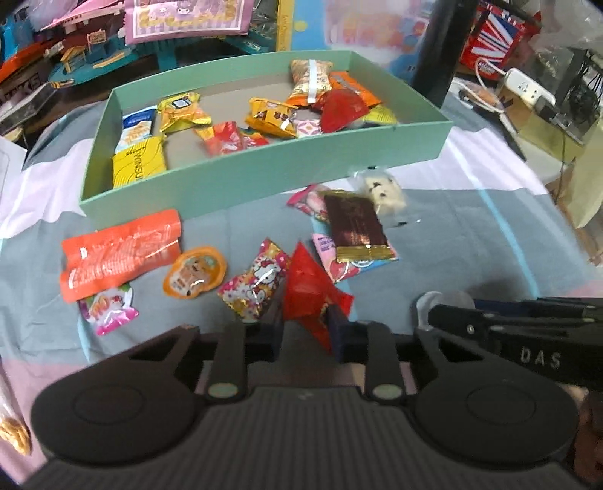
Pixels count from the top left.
| distance camera to the surface at column 299, row 238 | 9.2 inches |
| camera depth of the surface at column 476, row 268 | 9.1 inches |
| distance from camera to the surface at column 158, row 184 | 7.5 inches |
| real distance the surface at column 299, row 238 to the surface at column 158, row 184 | 4.8 inches |
| the surface at column 222, row 351 or the surface at column 320, row 298 in front | The surface at column 222, row 351 |
